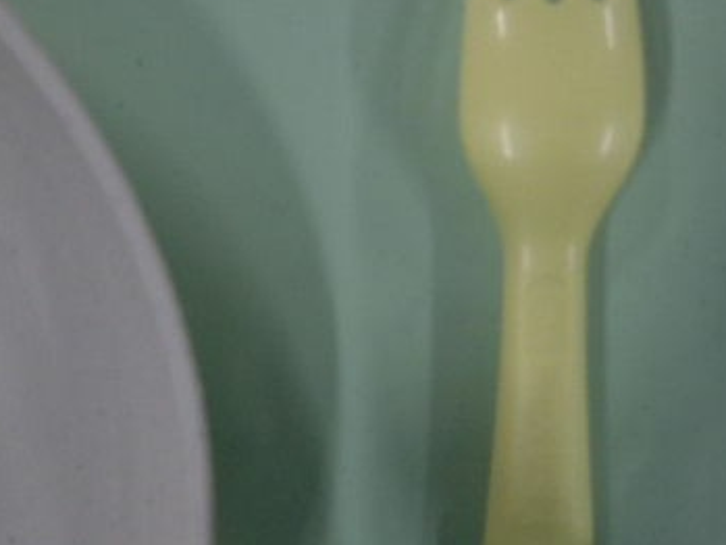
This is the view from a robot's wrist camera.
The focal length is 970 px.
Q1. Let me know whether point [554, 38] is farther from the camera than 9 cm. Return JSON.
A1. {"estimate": true}

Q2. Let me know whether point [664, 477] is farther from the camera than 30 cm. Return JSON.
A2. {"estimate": false}

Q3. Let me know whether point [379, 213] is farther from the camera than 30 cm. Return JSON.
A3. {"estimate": false}

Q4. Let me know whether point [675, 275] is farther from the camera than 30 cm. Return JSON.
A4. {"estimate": false}

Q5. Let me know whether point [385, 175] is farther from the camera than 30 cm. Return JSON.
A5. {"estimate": false}

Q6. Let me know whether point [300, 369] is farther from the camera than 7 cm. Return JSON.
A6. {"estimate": true}

